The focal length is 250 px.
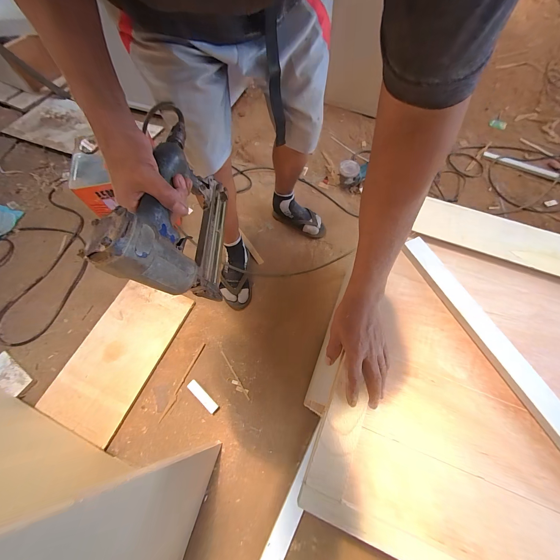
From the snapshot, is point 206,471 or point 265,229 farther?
point 265,229

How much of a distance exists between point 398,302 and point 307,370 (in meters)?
0.417

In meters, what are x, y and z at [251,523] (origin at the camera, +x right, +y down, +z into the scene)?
(-0.068, 0.589, 0.596)

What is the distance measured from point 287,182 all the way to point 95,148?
0.649 meters

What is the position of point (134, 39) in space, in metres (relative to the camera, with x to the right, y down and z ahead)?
(-0.216, -0.355, 0.364)

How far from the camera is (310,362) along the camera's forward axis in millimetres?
769

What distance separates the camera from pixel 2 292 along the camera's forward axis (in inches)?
32.82

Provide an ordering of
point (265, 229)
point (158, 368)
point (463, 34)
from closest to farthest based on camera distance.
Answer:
point (463, 34)
point (158, 368)
point (265, 229)

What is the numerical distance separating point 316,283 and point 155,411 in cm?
62.9

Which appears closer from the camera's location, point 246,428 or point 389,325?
point 389,325

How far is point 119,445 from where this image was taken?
2.169ft

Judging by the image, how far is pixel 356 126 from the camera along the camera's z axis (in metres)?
1.248

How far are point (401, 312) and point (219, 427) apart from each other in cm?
57.7

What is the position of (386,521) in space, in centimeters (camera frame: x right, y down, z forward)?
(13.8, 31.0, 31.7)

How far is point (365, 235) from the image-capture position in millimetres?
299

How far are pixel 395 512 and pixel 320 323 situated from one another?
52.3cm

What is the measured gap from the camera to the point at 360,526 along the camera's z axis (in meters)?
0.308

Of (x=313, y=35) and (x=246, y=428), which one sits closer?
(x=313, y=35)

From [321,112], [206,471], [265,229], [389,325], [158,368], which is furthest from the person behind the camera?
[265,229]

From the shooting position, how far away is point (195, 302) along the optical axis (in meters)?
0.833

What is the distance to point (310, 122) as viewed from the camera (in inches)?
21.22

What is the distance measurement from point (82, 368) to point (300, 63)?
0.944 meters

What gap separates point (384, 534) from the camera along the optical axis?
1.012ft
